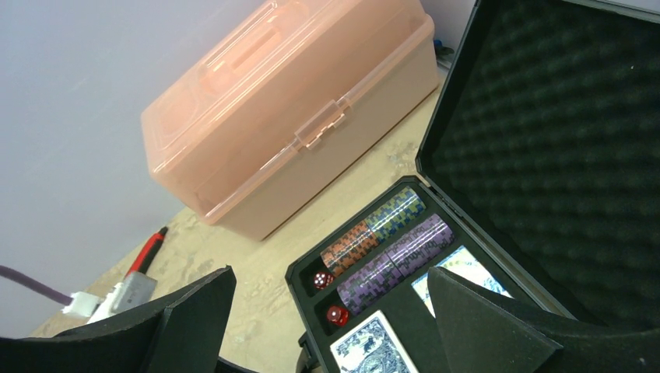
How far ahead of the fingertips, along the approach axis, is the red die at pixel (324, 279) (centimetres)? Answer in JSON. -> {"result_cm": 15}
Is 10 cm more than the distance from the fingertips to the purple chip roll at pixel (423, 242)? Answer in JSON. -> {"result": false}
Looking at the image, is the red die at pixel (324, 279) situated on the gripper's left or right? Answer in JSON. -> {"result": "left"}
